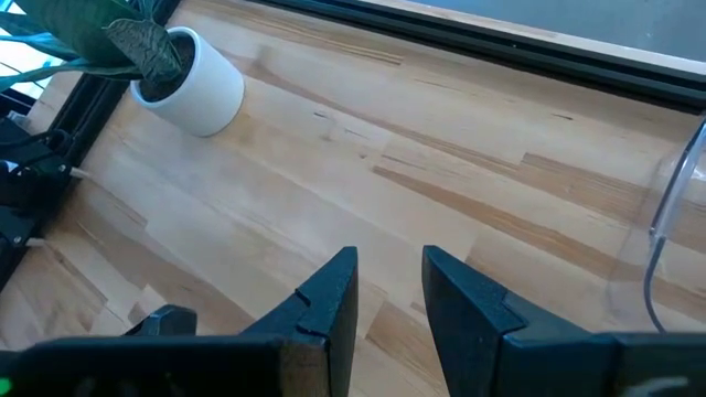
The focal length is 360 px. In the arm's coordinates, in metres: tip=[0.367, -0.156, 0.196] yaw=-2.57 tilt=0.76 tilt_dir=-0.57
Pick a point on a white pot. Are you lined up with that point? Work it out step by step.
White pot: pixel (202, 106)
Where the gripper would land, going straight down: (467, 294)
Offset right in the image: about -0.255 m
Offset up in the image: about 0.201 m
Image right, in the arm's axes = (cos(yaw), sin(yaw)) = (cos(-2.57), sin(-2.57)) = (-0.841, -0.541)
Image up, in the arm's axes = (-sin(yaw), cos(yaw)) = (0.541, -0.841)
Move = offset right * image right + offset up * image up = -0.255 * (-0.841, -0.541) + 0.201 * (0.541, -0.841) = (0.323, -0.031) m
New position = tip + move = (0.367, -0.156) + (0.323, -0.031) = (0.690, -0.187) m
Length of the move = sqrt(0.323^2 + (-0.031)^2) = 0.324 m
Lined up (within 0.02 m)? 0.324 >= 0.02, so no
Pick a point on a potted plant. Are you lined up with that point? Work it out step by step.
Potted plant: pixel (102, 33)
Where the gripper would land, going straight down: (467, 294)
Offset right in the image: about -0.237 m
Offset up in the image: about 0.190 m
Image right, in the arm's axes = (cos(yaw), sin(yaw)) = (cos(-2.57), sin(-2.57)) = (-0.841, -0.541)
Image up, in the arm's axes = (-sin(yaw), cos(yaw)) = (0.541, -0.841)
Move = offset right * image right + offset up * image up = -0.237 * (-0.841, -0.541) + 0.190 * (0.541, -0.841) = (0.302, -0.032) m
New position = tip + move = (0.367, -0.156) + (0.302, -0.032) = (0.669, -0.188) m
Length of the move = sqrt(0.302^2 + (-0.032)^2) = 0.304 m
Lined up (within 0.02 m)? 0.304 >= 0.02, so no
